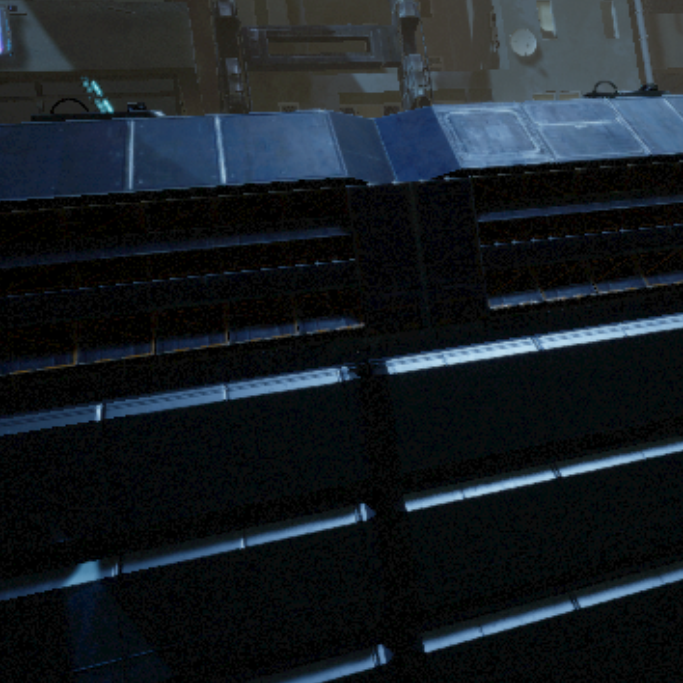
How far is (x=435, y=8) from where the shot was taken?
71.7 feet

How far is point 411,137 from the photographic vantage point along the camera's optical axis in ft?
17.5

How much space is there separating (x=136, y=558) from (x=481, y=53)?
19701mm

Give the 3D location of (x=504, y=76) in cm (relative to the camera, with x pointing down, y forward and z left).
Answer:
(-805, 1758, -497)

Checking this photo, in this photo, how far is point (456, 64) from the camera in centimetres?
2168

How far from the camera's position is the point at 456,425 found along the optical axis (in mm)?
4384

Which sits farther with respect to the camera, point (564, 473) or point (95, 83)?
point (95, 83)

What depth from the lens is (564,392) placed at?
177 inches

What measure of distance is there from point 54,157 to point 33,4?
35.5 feet

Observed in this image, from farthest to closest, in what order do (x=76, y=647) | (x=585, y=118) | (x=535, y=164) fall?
1. (x=585, y=118)
2. (x=535, y=164)
3. (x=76, y=647)

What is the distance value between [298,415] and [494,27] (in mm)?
18437

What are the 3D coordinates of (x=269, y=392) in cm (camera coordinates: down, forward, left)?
(32, 420, 45)

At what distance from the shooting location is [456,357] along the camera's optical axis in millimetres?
4412

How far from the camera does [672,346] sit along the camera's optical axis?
4626 millimetres

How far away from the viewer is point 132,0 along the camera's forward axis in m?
13.6

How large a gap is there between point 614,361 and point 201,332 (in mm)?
3092

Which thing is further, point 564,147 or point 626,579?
point 564,147

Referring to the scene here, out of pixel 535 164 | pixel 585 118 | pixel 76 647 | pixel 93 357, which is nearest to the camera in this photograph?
pixel 76 647

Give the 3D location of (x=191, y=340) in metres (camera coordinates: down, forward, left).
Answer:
(-0.03, 4.58, 1.04)

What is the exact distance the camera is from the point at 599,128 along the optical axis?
5358 mm

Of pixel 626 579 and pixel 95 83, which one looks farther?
pixel 95 83

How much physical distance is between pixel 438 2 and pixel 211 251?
21.4 meters

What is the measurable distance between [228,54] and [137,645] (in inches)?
547
